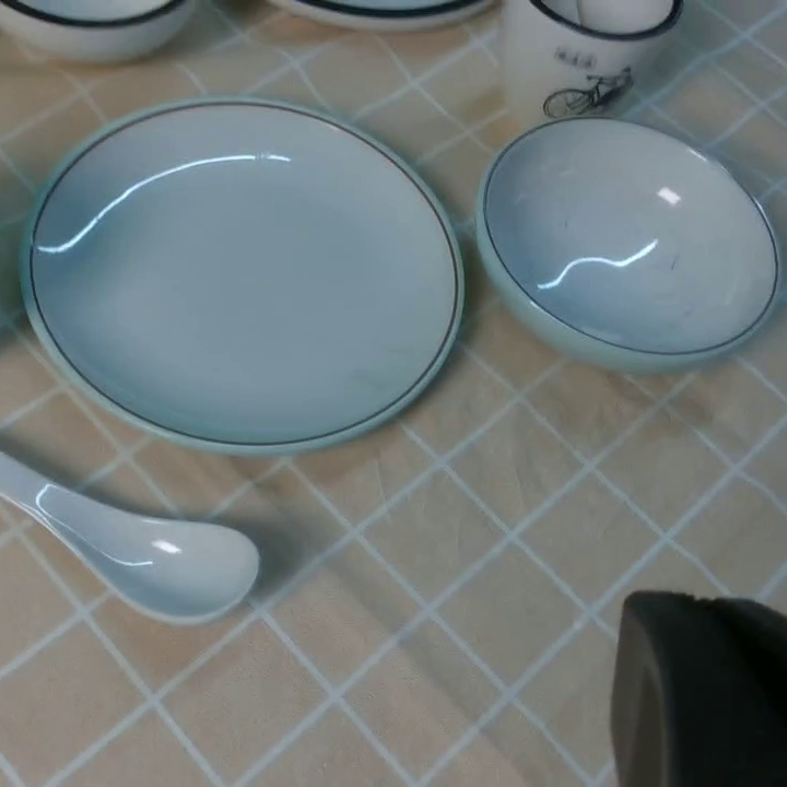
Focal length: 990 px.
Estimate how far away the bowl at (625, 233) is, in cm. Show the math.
Physical size ≈ 14.4 cm
Opposite edges: (477, 197), (774, 296)
Size in the image = √((774 - 477)² + (296 - 197)²) = 313 px
Distance = focal length × physical size / size in the image = 990 × 14.4 / 313 = 45.5 cm
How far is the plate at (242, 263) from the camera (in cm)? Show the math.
Physical size ≈ 17.8 cm
Opposite edges: (26, 242), (459, 311)
Size in the image = √((459 - 26)² + (311 - 242)²) = 438 px
Distance = focal length × physical size / size in the image = 990 × 17.8 / 438 = 40.2 cm
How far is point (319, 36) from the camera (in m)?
0.51
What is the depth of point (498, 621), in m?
0.36
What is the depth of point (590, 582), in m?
0.38
